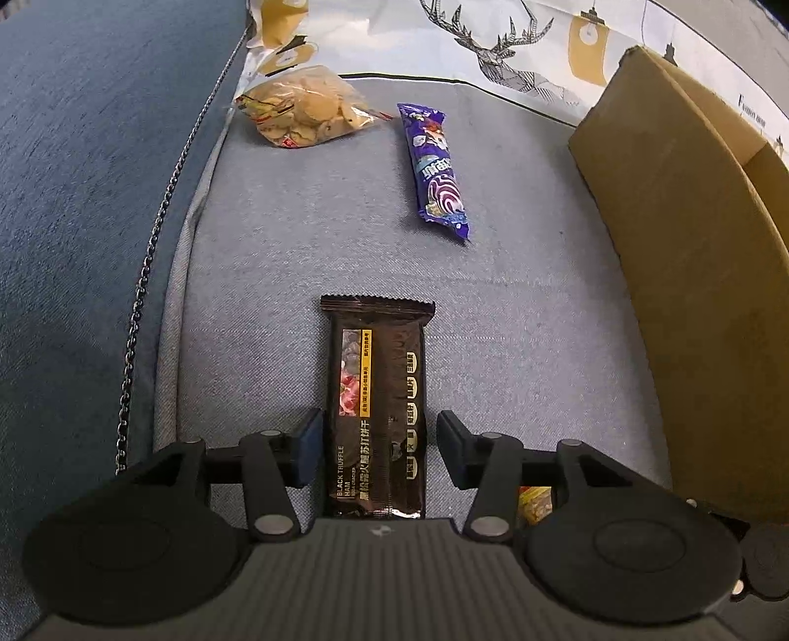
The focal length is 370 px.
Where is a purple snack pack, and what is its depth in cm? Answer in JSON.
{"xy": [437, 170], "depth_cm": 21.4}
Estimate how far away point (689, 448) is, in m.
0.17
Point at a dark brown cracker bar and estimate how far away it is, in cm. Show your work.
Location: (378, 405)
Edges: (326, 406), (425, 406)
Apparent span = 425 - 326 = 99 px
Actual span ≈ 4.5 cm
Distance from the camera = focal length · actual span / apparent span = 370 · 4.5 / 99 = 16.8 cm
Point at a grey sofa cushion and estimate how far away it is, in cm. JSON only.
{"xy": [276, 257], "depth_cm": 20.4}
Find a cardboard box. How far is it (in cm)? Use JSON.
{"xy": [691, 276], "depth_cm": 17.0}
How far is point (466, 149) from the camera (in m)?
0.26
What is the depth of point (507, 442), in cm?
9.6
